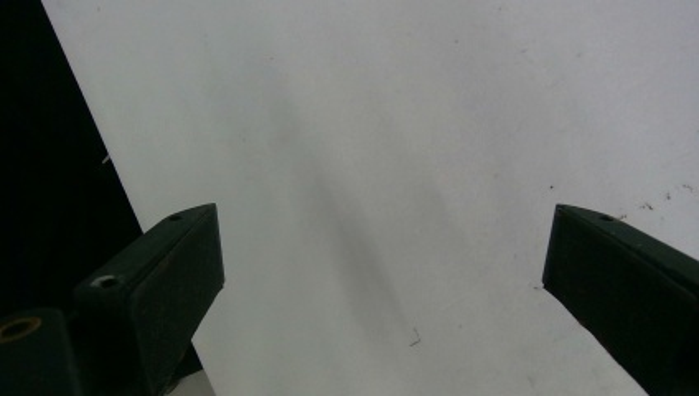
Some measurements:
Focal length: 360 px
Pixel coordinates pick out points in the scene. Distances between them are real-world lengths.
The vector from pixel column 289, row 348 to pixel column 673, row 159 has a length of 19.1 cm.
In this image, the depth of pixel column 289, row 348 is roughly 17.0 cm.
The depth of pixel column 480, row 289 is 16.1 cm.
